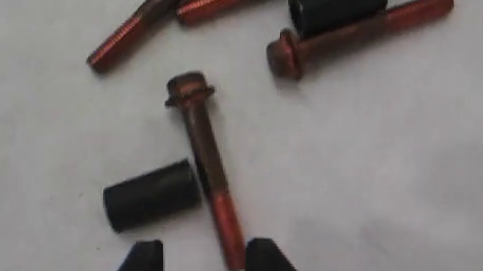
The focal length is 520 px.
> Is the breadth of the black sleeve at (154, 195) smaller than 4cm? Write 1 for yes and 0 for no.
1
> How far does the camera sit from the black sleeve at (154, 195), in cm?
From the lens, the black sleeve at (154, 195) is about 19.0cm away.
